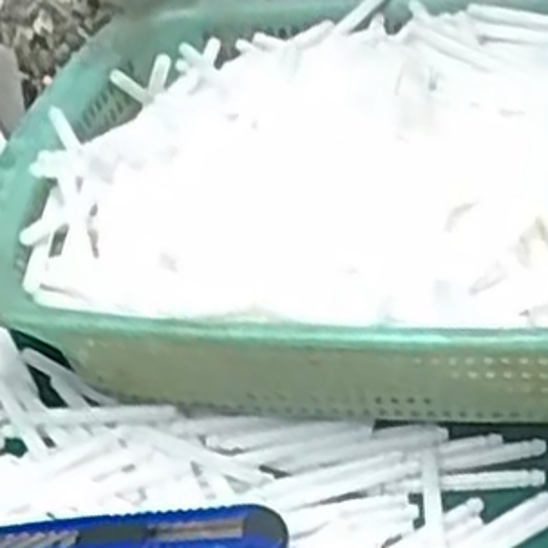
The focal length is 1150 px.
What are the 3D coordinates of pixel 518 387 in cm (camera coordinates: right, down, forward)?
(8.4, 3.9, 39.0)

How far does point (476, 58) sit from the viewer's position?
0.46 m

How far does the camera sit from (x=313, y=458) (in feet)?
1.38

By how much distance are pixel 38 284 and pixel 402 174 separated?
0.14 m

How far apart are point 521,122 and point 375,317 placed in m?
0.11

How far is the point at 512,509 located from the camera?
15.67 inches

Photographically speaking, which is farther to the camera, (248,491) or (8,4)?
(8,4)

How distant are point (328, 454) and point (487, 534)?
66 millimetres

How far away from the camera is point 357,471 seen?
414 millimetres

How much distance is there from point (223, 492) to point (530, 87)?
0.20 metres

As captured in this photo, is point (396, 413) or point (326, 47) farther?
point (326, 47)

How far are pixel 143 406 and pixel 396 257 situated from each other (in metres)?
0.12

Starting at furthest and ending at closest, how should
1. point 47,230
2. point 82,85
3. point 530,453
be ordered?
point 82,85 > point 47,230 > point 530,453

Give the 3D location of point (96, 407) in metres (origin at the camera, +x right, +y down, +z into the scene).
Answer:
(-0.068, 0.052, 0.452)

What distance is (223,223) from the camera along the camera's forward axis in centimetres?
42.4

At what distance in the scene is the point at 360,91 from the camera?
0.46 metres

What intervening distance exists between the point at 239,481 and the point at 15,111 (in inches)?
7.78

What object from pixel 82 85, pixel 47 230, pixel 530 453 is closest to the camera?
pixel 530 453

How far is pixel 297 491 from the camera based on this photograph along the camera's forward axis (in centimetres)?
41.3

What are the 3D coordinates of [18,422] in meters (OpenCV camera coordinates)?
(-0.098, 0.058, 0.458)

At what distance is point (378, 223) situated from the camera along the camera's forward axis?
0.41 meters

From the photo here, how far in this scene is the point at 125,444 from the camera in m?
0.44

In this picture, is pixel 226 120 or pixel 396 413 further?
pixel 226 120
